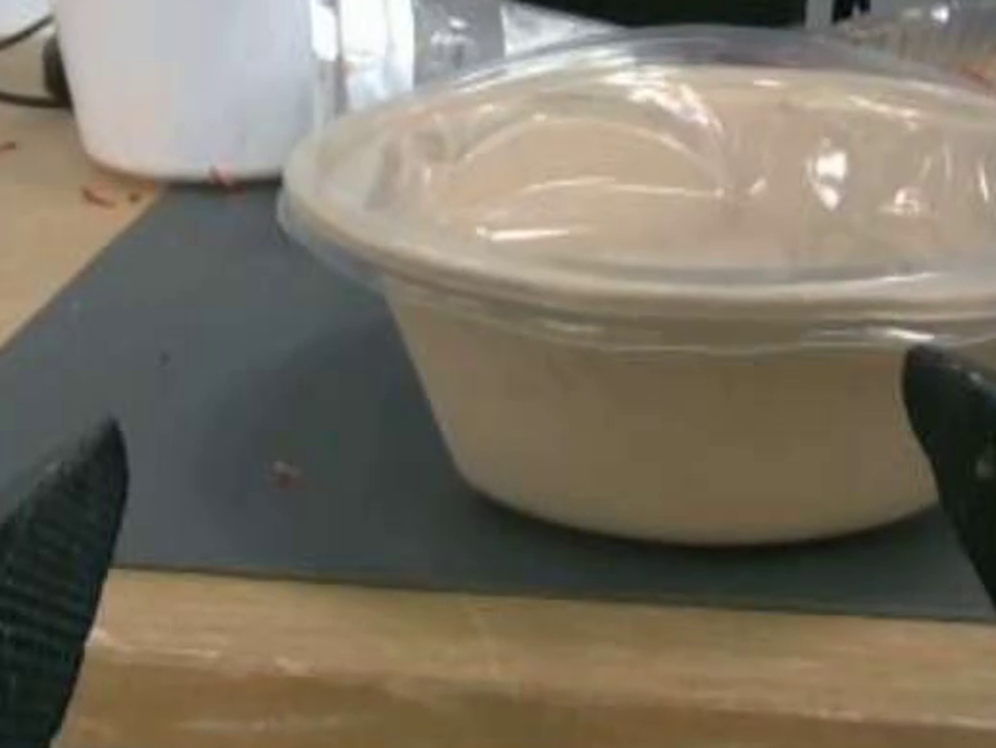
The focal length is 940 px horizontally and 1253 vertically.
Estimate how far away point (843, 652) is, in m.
0.20
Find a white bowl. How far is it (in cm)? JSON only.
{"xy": [664, 277], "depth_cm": 16.8}
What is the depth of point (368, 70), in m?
0.34
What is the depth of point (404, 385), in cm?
29.4
